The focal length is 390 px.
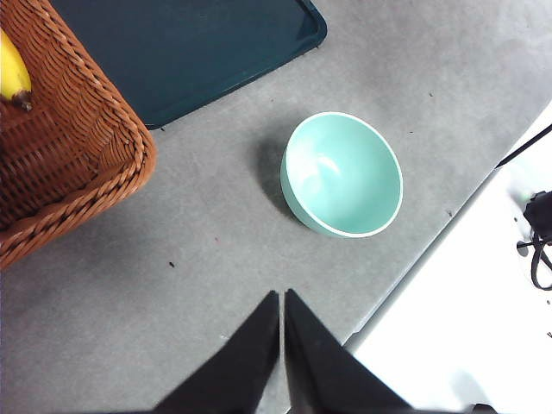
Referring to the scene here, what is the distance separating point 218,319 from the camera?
12.73 inches

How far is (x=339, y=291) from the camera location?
1.230 ft

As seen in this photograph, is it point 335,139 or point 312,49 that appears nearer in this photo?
point 335,139

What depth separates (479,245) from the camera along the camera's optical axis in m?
0.461

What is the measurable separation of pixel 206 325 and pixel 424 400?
0.724ft

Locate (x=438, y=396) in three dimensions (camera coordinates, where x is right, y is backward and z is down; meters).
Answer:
(0.150, -0.379, 0.182)

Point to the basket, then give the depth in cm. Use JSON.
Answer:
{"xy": [70, 147], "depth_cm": 31.0}

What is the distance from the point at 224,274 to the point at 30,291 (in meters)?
0.141

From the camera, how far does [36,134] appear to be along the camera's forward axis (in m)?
0.303

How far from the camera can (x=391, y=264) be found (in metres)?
0.408

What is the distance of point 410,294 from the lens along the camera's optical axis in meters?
0.403

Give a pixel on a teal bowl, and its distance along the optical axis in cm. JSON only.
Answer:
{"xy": [342, 175], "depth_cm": 40.8}

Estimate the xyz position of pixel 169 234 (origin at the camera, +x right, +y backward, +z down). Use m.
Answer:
(-0.095, -0.328, 0.022)

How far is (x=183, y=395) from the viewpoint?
71mm

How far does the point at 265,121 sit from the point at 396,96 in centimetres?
18.6

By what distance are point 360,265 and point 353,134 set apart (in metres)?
0.130

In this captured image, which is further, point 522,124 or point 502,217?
point 522,124

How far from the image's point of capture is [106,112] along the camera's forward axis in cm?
28.4
